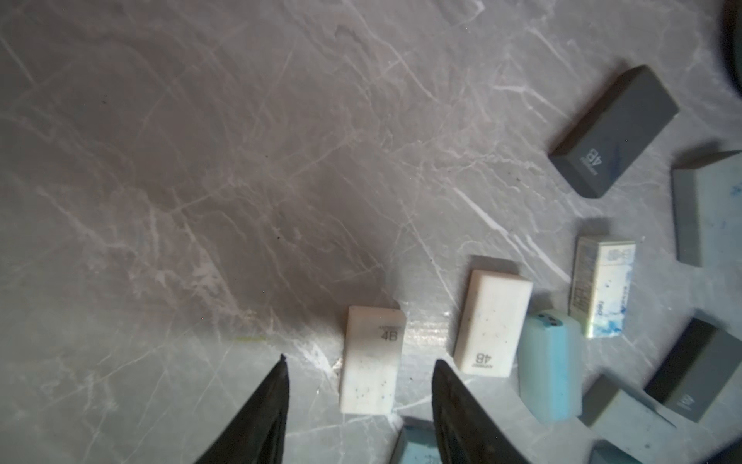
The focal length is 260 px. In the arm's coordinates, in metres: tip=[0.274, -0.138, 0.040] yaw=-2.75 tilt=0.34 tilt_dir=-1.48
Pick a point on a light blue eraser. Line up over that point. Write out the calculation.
Light blue eraser: pixel (550, 348)
Going straight down, the gripper lands at: (358, 346)
Gap right in the image ~ 0.084 m
Gap up in the image ~ -0.002 m
Image right, in the arm's axes = (cos(yaw), sin(yaw)) = (cos(-2.75), sin(-2.75)) = (-0.924, -0.382)
Image up, in the arm's axes = (-sin(yaw), cos(yaw)) = (0.382, -0.924)
Move = gap right * image right + gap up * image up = 0.084 * (-0.924, -0.382) + (-0.002) * (0.382, -0.924) = (-0.078, -0.030) m
Target = tip + move = (0.274, -0.138) + (-0.078, -0.030) = (0.196, -0.168) m
Distance to move = sqrt((-0.078)**2 + (-0.030)**2) = 0.084 m
Lined up already (within 0.02 m)? 0.084 >= 0.02, so no
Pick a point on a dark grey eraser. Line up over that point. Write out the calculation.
Dark grey eraser: pixel (635, 110)
Going straight down, the gripper lands at: (358, 346)
Gap right in the image ~ 0.110 m
Gap up in the image ~ 0.091 m
Image right, in the arm's axes = (cos(yaw), sin(yaw)) = (cos(-2.75), sin(-2.75)) = (-0.924, -0.382)
Image up, in the arm's axes = (-sin(yaw), cos(yaw)) = (0.382, -0.924)
Move = gap right * image right + gap up * image up = 0.110 * (-0.924, -0.382) + 0.091 * (0.382, -0.924) = (-0.067, -0.126) m
Target = tip + move = (0.274, -0.138) + (-0.067, -0.126) = (0.207, -0.264) m
Distance to move = sqrt((-0.067)**2 + (-0.126)**2) = 0.143 m
Lined up already (within 0.02 m)? 0.143 >= 0.02, so no
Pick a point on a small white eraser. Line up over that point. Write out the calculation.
Small white eraser: pixel (498, 295)
Going straight down, the gripper lands at: (358, 346)
Gap right in the image ~ 0.060 m
Gap up in the image ~ 0.021 m
Image right, in the arm's axes = (cos(yaw), sin(yaw)) = (cos(-2.75), sin(-2.75)) = (-0.924, -0.382)
Image up, in the arm's axes = (-sin(yaw), cos(yaw)) = (0.382, -0.924)
Move = gap right * image right + gap up * image up = 0.060 * (-0.924, -0.382) + 0.021 * (0.382, -0.924) = (-0.047, -0.042) m
Target = tip + move = (0.274, -0.138) + (-0.047, -0.042) = (0.227, -0.180) m
Distance to move = sqrt((-0.047)**2 + (-0.042)**2) = 0.063 m
Lined up already (within 0.02 m)? 0.063 >= 0.02, so no
